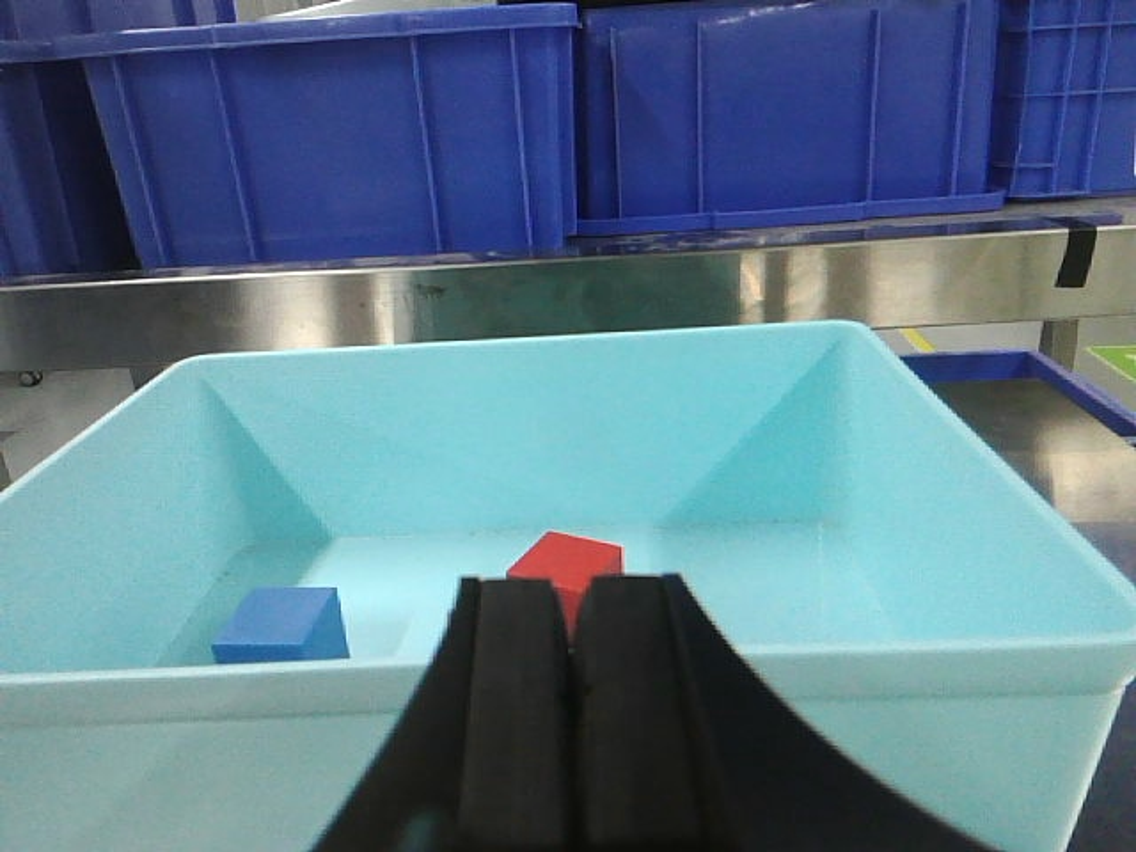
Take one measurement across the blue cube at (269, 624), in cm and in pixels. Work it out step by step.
True span ≈ 4.1 cm
Edges: (225, 626), (342, 621)
Apparent span = √((342 - 225)² + (626 - 621)²) = 117 px
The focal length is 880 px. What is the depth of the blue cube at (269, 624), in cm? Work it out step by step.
Depth = focal length × true span / apparent span = 880 × 4.1 / 117 = 30.8 cm
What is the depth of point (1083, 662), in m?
0.196
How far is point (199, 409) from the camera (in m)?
0.415
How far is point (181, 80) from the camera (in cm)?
59.1
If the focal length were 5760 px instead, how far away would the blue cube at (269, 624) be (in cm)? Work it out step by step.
Depth = focal length × true span / apparent span = 5760 × 4.1 / 117 = 201.8 cm
